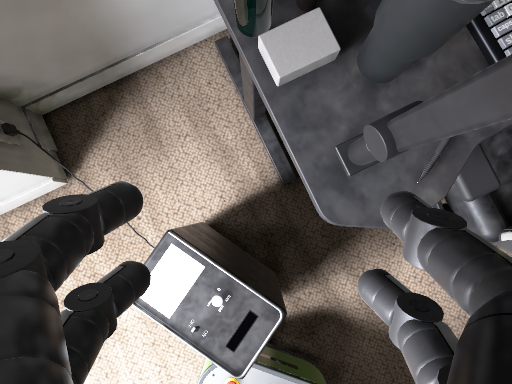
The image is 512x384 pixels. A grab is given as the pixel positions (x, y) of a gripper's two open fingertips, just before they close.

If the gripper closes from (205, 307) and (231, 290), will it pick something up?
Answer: Yes

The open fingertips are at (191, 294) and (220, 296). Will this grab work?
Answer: No

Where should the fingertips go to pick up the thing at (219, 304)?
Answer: [[209, 300], [228, 298]]

